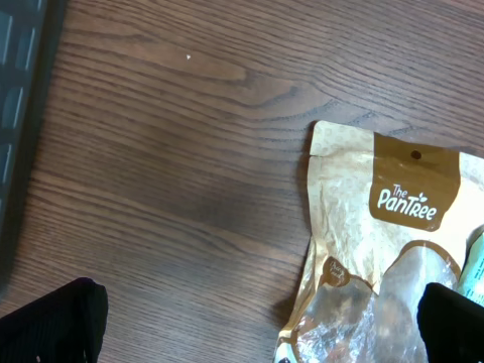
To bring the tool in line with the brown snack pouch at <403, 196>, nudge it right.
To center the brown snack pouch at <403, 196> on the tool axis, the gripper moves 10.1 cm right and 3.6 cm down.
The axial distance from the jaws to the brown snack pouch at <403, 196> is 13.0 cm.
